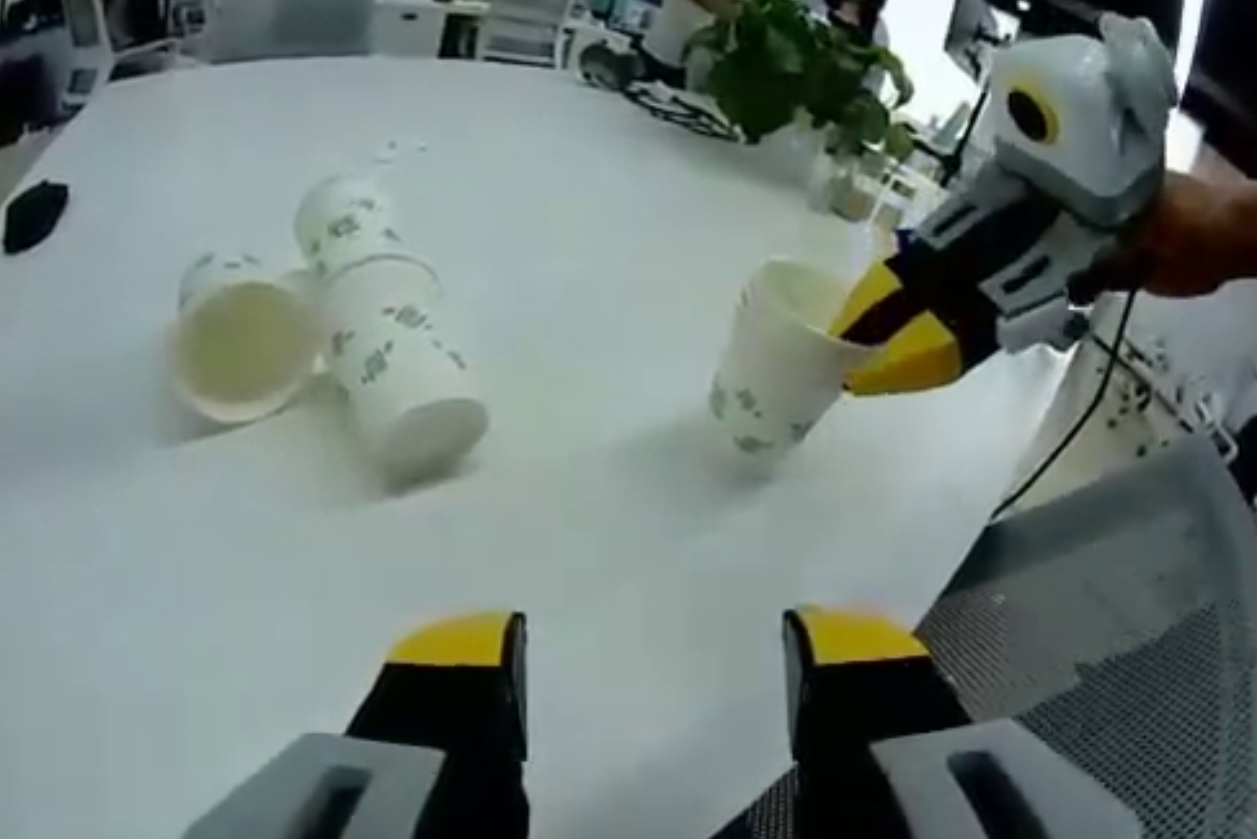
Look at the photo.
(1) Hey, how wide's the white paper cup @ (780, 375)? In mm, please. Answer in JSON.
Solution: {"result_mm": 60}
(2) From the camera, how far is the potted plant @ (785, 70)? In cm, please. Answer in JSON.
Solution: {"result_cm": 69.5}
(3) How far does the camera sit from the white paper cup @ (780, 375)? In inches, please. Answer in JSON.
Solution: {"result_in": 9.7}
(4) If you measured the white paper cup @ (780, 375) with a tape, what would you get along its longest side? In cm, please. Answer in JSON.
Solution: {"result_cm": 10.4}
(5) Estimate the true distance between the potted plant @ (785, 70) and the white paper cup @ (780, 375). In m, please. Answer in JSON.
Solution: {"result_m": 0.631}
